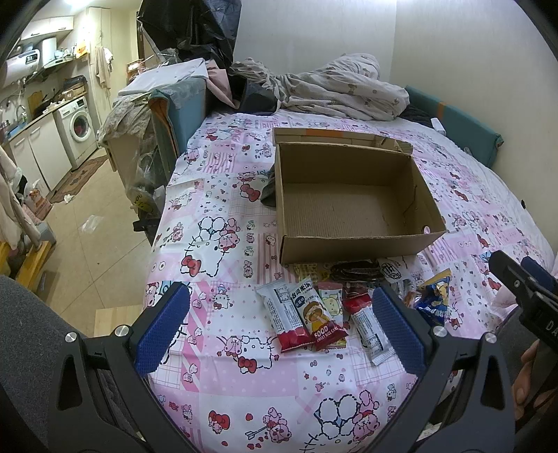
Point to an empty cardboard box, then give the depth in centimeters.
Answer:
(352, 240), 27.0 centimeters

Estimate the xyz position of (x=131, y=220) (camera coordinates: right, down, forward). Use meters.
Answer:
(-0.868, -0.017, 1.038)

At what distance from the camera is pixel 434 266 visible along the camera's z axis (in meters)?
0.331

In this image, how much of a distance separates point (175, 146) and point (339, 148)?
0.440 metres

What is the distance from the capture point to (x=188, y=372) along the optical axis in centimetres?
19.9

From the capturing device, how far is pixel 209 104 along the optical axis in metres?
0.903

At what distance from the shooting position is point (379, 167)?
0.397 metres

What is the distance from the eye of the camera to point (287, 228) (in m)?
0.377

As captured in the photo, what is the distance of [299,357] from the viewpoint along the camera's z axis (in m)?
0.227

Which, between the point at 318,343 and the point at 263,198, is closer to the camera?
the point at 318,343

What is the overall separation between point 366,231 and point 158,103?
0.571 metres

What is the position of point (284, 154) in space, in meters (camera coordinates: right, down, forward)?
(0.007, -0.121, 0.368)

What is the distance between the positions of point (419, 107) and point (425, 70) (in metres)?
0.348

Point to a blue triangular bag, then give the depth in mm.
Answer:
(434, 299), 245 mm

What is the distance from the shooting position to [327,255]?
313 millimetres

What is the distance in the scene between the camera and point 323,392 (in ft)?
0.626

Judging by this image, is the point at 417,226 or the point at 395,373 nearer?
the point at 395,373

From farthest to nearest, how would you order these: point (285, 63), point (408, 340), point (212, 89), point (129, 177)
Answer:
point (285, 63), point (212, 89), point (129, 177), point (408, 340)

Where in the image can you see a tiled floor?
[90,244]

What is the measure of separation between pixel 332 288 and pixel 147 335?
10.27 inches

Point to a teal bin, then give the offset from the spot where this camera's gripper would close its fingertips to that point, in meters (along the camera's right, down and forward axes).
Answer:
[181, 115], offset (-0.279, -0.340, 0.375)
